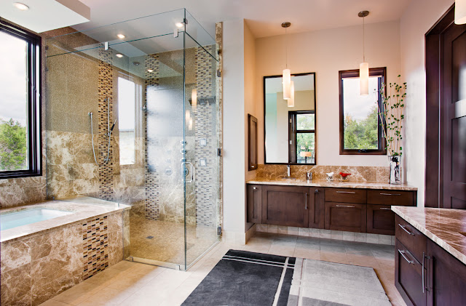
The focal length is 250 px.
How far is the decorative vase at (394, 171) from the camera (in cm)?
313.9
